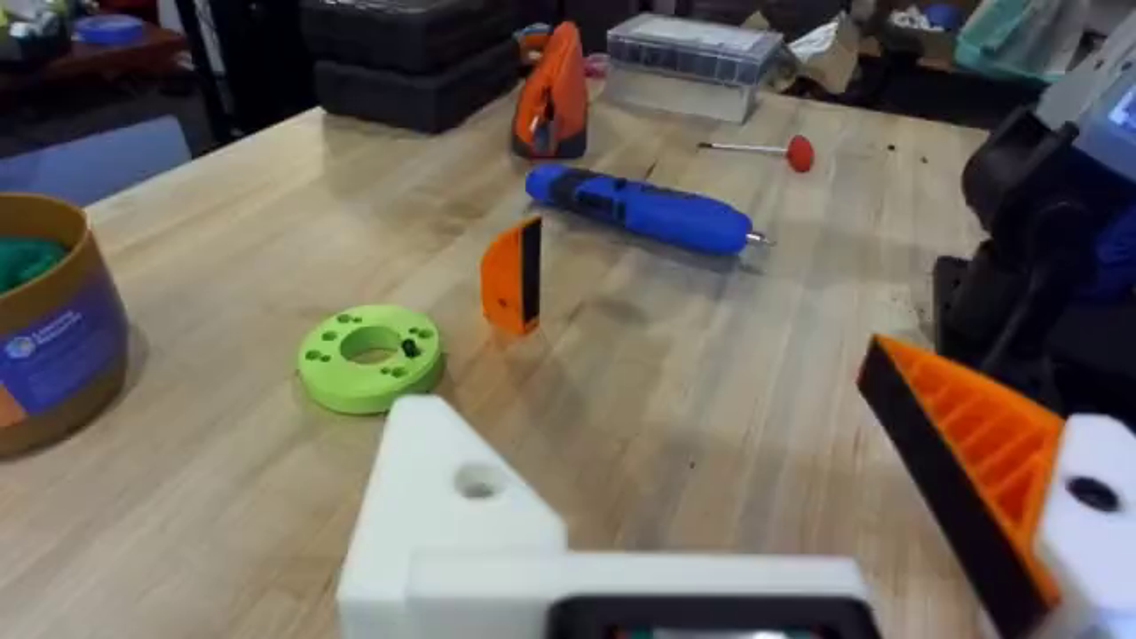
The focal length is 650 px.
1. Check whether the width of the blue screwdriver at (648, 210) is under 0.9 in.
Nope
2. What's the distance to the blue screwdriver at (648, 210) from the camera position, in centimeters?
Depth: 54.2 cm.
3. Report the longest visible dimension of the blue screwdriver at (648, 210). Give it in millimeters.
202 mm or so.
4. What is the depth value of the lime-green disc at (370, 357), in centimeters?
I'd estimate 42.4 cm.
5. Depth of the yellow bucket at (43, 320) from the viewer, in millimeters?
324 mm or so.
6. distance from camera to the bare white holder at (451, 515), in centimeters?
Estimated at 12.3 cm.
